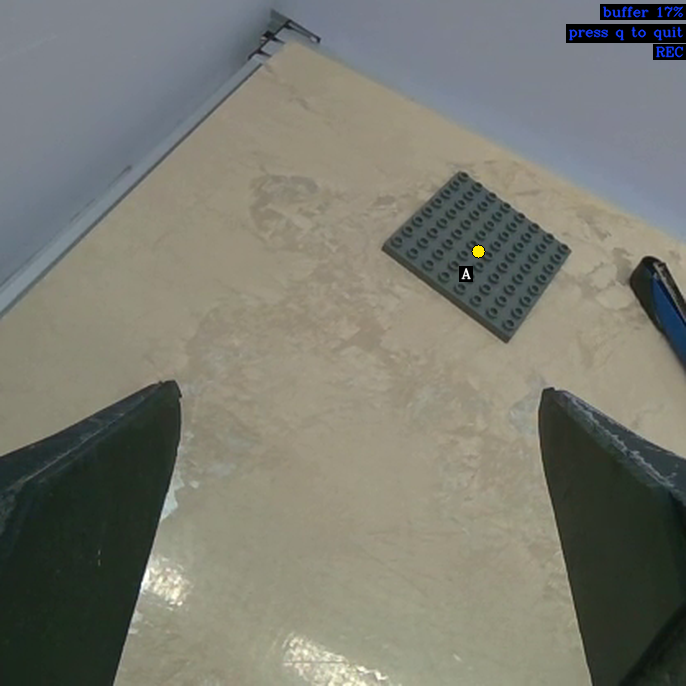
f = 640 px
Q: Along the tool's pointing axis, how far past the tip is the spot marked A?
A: 31.2 centimeters
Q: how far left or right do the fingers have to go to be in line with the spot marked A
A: Right 8.2 centimeters
